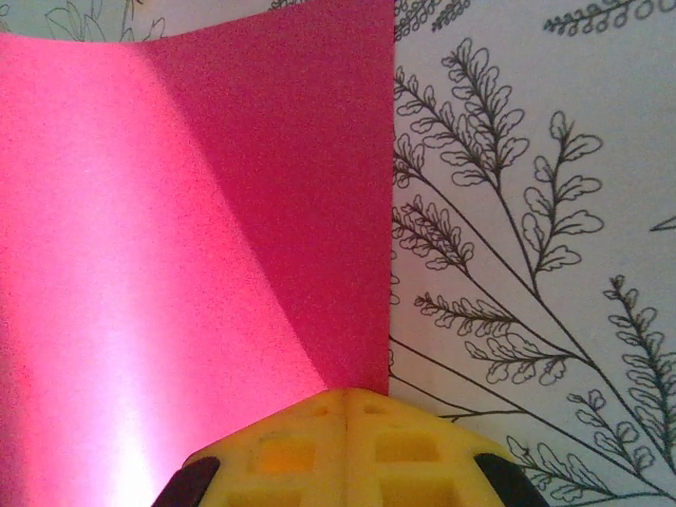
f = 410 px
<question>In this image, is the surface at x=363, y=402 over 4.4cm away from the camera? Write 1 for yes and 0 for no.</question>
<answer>1</answer>
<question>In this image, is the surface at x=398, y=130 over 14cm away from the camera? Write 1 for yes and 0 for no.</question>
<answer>0</answer>
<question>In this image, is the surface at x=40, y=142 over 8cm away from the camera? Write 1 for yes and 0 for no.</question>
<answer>1</answer>
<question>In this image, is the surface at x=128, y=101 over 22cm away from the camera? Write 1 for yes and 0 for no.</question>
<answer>0</answer>
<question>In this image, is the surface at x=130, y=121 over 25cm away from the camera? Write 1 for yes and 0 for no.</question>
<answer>0</answer>
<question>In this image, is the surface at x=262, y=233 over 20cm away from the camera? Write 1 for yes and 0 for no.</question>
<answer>0</answer>
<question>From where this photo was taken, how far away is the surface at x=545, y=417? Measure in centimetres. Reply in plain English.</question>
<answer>Approximately 6.7cm.</answer>
